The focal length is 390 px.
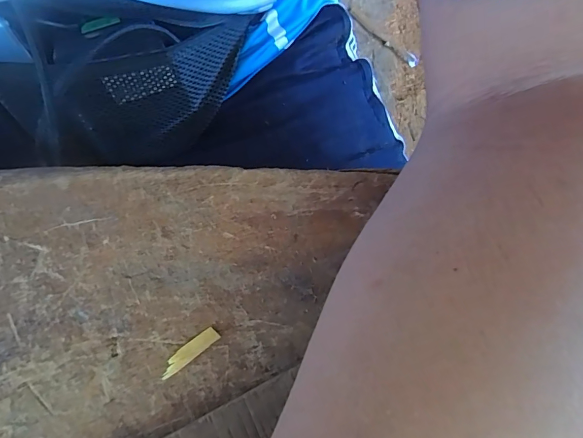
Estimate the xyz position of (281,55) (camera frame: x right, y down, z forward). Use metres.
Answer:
(-0.009, -0.148, 0.355)

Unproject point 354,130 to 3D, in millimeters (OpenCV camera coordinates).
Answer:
(60, -84, 368)

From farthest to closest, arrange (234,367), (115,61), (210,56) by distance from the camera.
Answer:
(210,56), (115,61), (234,367)

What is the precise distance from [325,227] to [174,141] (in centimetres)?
21.6

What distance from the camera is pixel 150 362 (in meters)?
0.168

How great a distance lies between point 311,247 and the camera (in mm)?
183

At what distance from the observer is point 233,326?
0.566 ft

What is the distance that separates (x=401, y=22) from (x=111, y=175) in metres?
1.168

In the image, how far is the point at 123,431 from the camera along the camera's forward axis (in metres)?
0.160

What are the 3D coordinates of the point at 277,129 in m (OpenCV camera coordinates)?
(-0.013, -0.079, 0.349)

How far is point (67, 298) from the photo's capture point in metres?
0.175

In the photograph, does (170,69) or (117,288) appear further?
(170,69)

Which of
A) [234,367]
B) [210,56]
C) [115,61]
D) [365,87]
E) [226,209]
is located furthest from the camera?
[365,87]

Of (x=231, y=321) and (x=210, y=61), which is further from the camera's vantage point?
(x=210, y=61)

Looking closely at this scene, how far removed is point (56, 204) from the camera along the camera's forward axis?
0.618ft

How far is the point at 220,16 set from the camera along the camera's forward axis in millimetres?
301

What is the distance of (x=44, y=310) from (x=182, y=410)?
7.4cm

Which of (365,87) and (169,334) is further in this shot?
(365,87)

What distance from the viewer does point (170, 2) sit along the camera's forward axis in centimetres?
27.2

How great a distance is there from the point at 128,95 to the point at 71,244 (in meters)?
0.165

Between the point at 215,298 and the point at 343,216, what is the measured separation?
0.070 meters

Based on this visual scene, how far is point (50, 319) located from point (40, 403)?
33 mm

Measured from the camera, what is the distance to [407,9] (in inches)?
45.00
